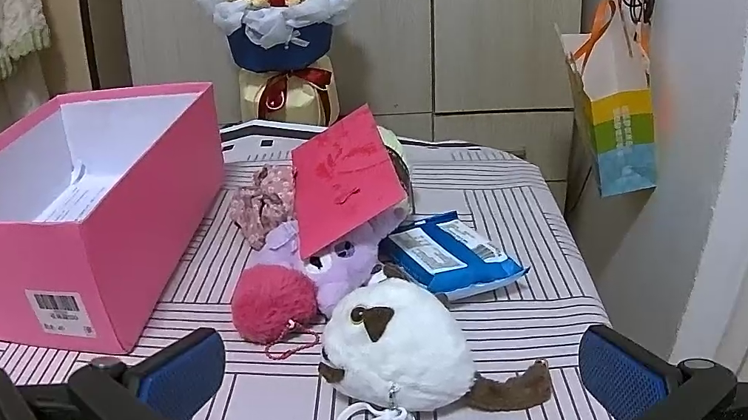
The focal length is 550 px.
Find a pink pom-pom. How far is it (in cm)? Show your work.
Position in the image: (268, 297)
Edges: (231, 308), (315, 297)
Apparent span = √((315 − 231)² + (308 − 297)²) = 85 px
Real span ≈ 5.9 cm
Distance from the camera = focal length × real span / apparent span = 550 × 5.9 / 85 = 38.2 cm
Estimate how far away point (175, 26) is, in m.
1.121
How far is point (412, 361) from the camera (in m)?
0.285
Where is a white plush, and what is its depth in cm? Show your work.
Position in the image: (416, 367)
Edges: (370, 283), (416, 410)
Apparent span = √((416 − 370)² + (410 − 283)²) = 135 px
Real span ≈ 7.6 cm
Distance from the camera = focal length × real span / apparent span = 550 × 7.6 / 135 = 31.0 cm
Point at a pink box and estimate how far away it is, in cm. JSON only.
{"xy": [59, 231], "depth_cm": 29.0}
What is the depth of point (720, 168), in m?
0.652
